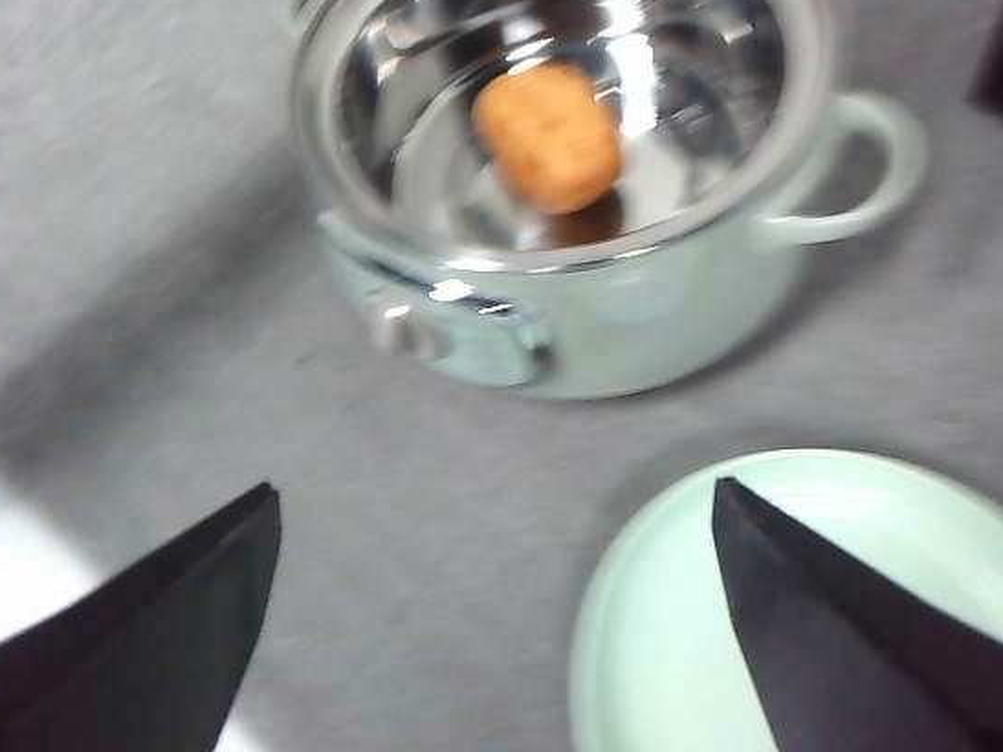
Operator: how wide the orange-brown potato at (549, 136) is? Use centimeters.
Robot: Width-wise, the orange-brown potato at (549, 136) comes in at 6.1 cm.
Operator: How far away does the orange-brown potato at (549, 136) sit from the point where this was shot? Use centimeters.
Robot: The camera is separated from the orange-brown potato at (549, 136) by 38.4 cm.
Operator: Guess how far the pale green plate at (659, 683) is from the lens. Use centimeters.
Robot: The pale green plate at (659, 683) sits 34.1 cm from the camera.
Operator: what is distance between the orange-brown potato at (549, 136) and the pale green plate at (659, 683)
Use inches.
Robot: From the orange-brown potato at (549, 136) to the pale green plate at (659, 683) it is 9.5 in.
